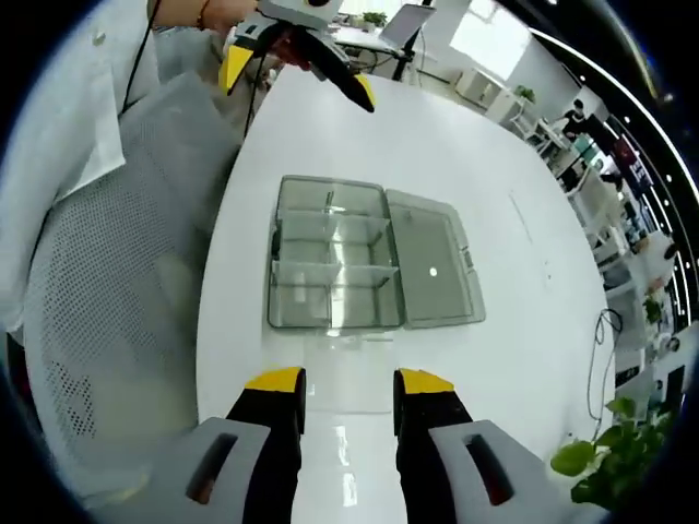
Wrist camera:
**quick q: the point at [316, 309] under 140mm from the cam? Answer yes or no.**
no

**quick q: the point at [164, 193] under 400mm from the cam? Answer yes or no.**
yes

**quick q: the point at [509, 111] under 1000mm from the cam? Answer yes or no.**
no

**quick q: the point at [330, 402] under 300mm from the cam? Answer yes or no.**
yes

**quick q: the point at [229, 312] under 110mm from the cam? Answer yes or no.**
no

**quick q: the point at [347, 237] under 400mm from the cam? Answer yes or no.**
yes

